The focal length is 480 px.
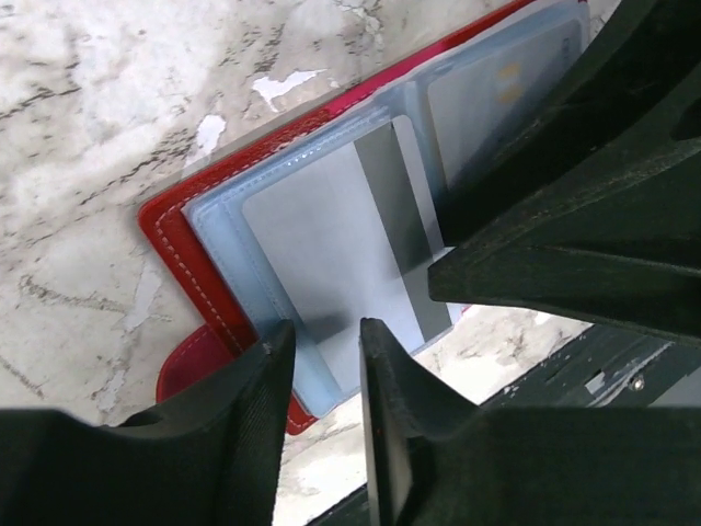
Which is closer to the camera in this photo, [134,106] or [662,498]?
[662,498]

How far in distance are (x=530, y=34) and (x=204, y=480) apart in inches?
5.93

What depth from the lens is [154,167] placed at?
11.8cm

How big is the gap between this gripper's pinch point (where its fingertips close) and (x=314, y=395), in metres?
0.027

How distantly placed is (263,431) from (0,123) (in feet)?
0.279

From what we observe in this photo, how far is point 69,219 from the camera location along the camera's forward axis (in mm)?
113

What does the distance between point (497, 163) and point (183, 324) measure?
0.108 m

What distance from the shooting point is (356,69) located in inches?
5.30

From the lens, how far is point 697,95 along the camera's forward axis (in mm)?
93

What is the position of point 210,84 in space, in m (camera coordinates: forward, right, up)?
(0.117, -0.034, 0.044)

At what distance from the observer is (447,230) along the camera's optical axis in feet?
0.538

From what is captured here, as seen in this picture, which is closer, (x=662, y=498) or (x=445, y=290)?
(x=662, y=498)

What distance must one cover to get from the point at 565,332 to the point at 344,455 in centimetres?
13.6

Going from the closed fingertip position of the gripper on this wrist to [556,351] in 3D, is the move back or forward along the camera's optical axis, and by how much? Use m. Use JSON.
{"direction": "forward", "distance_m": 0.107}

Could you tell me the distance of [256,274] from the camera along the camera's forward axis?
133 mm

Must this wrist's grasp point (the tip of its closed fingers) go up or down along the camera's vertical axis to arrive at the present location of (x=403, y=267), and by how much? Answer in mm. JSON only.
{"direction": "up", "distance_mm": 19}

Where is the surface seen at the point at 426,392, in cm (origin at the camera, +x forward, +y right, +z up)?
(8.5, 1.4, -2.3)

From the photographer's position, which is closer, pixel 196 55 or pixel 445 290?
pixel 196 55

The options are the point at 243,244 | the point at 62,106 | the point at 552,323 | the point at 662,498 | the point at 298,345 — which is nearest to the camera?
the point at 662,498

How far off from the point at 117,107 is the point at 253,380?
7.1cm

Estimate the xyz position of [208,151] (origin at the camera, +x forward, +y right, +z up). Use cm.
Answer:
(12.3, -3.7, 2.9)

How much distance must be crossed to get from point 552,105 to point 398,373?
9.2cm

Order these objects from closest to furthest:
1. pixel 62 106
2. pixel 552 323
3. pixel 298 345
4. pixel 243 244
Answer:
1. pixel 62 106
2. pixel 243 244
3. pixel 298 345
4. pixel 552 323

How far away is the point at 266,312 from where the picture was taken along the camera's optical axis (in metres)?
0.139

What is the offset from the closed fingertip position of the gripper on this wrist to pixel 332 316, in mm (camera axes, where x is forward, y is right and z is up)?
(3, 2, 3)

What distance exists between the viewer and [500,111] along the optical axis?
15.2 cm

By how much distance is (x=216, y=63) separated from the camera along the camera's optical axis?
0.380 feet
